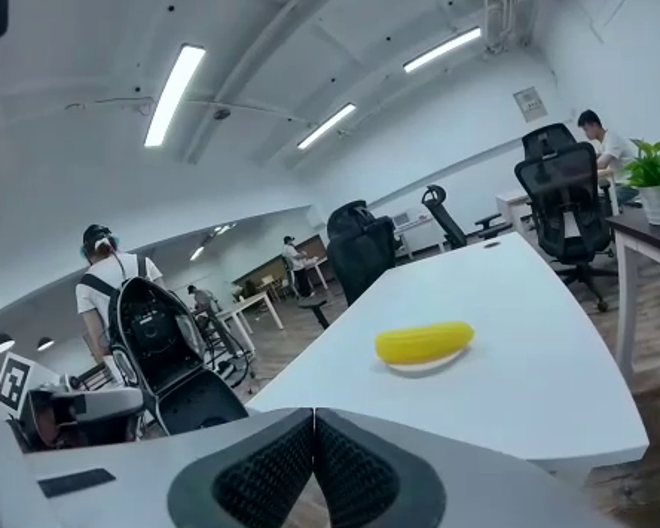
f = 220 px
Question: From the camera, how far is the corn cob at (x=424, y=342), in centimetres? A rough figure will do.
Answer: 32

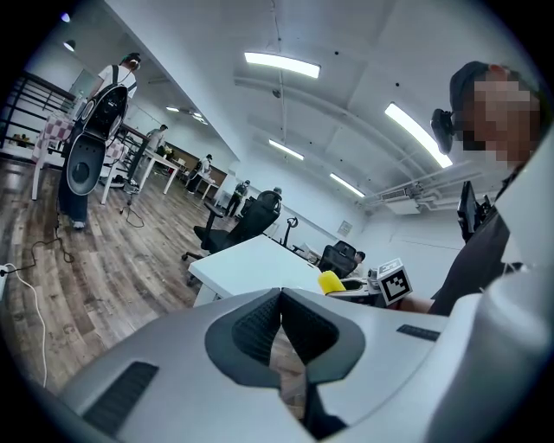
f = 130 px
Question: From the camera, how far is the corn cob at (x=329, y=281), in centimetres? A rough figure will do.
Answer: 29

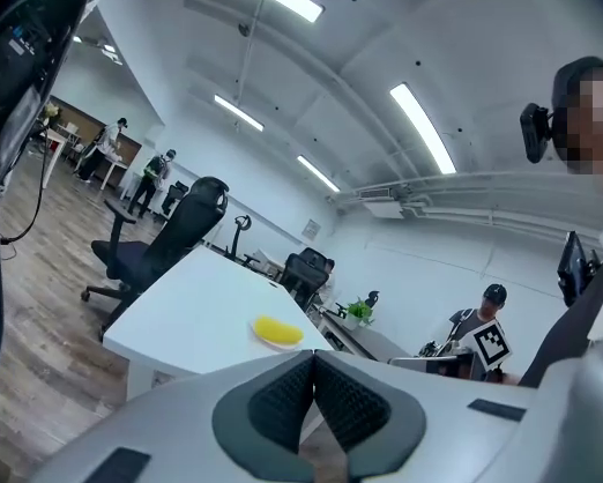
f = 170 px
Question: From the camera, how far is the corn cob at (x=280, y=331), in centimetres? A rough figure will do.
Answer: 41

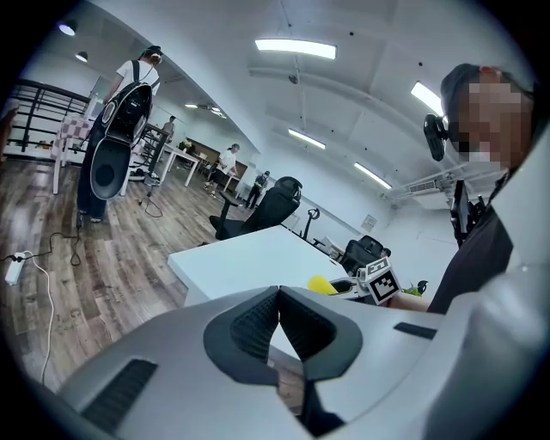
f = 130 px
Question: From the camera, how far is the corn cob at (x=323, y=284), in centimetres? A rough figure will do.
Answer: 30

